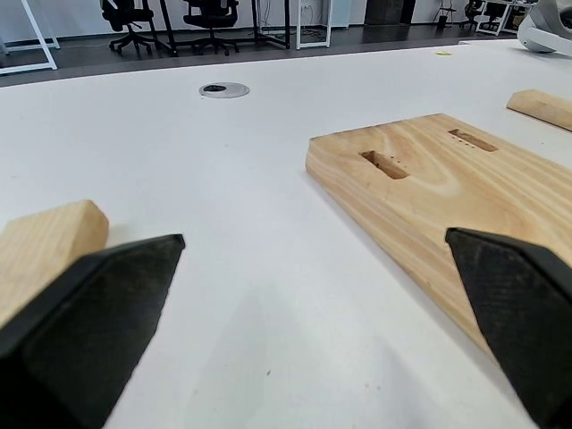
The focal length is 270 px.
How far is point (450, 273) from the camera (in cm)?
13.0
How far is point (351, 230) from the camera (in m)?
0.181
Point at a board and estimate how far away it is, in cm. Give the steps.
Pixel: (542, 106)
Edge pixels: (539, 118), (548, 94)
Size in the image = √((548 - 539)² + (118 - 94)²) = 26 px
Real size ≈ 3.3 cm
Distance from the camera = focal length · real size / size in the image = 270 · 3.3 / 26 = 34.3 cm
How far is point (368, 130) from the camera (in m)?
0.230
